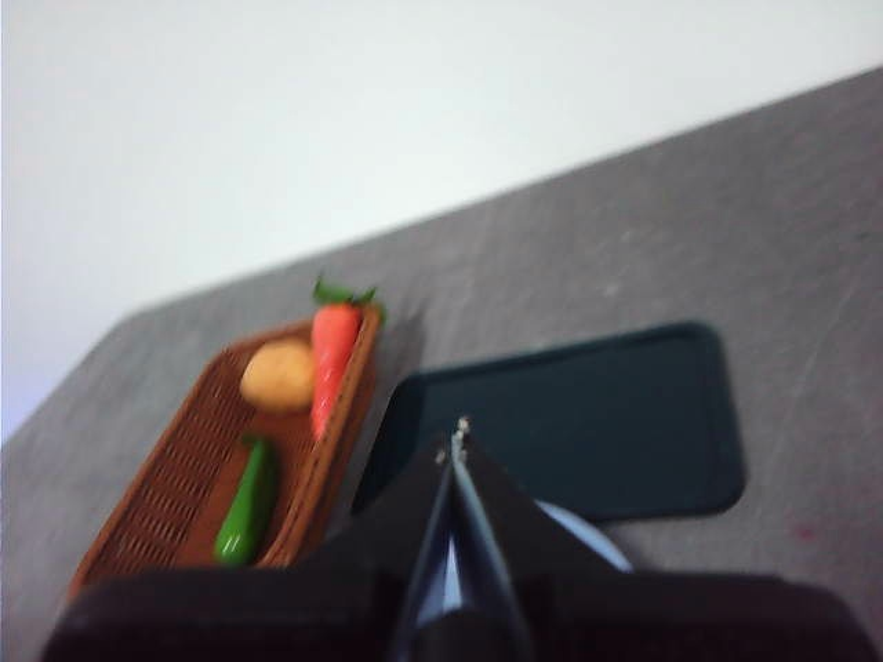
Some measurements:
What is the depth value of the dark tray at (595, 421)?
419 mm
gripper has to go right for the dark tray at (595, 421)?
yep
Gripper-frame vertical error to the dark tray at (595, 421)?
down by 137 mm
